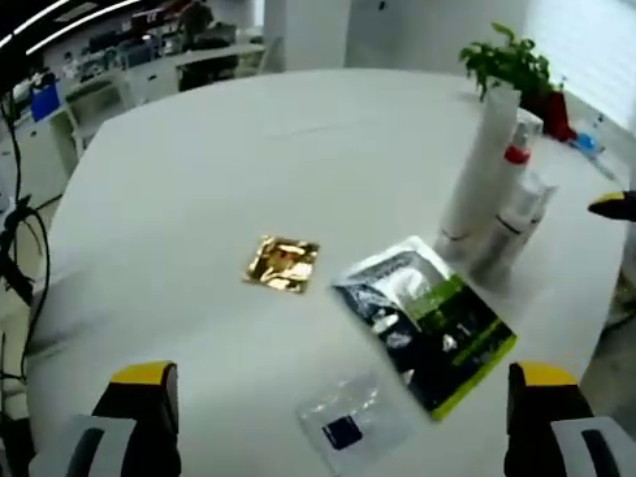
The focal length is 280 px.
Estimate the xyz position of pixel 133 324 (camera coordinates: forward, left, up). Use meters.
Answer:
(0.217, 0.183, -0.082)

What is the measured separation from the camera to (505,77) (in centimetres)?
65.2

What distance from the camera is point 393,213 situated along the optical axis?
1.091 feet

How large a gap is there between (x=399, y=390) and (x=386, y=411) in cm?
2.0

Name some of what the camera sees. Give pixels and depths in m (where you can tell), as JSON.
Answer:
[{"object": "potted plant", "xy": [514, 63], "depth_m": 0.608}, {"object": "small clear sachet", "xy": [345, 420]}, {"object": "gold sachet", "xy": [284, 261], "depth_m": 0.277}, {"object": "black-and-green packet", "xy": [429, 322], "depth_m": 0.220}, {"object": "white table", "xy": [221, 154], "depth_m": 0.445}]

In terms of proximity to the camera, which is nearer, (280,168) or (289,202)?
(289,202)

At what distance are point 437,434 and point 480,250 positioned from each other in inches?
6.98

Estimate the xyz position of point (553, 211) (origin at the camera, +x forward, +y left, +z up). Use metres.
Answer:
(0.359, -0.418, 0.052)

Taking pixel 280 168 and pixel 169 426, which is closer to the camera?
pixel 169 426

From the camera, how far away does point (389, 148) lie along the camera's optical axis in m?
0.462

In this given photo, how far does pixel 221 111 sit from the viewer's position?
613 millimetres

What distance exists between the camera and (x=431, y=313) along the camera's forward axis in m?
0.227

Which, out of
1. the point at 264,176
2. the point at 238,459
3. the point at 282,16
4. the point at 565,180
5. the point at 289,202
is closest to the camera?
the point at 238,459

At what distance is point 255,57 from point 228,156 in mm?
2763

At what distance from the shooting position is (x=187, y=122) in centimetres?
57.0

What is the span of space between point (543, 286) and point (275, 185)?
37.5 cm

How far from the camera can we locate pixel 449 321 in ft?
0.723

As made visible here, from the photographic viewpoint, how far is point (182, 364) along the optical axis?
0.640ft
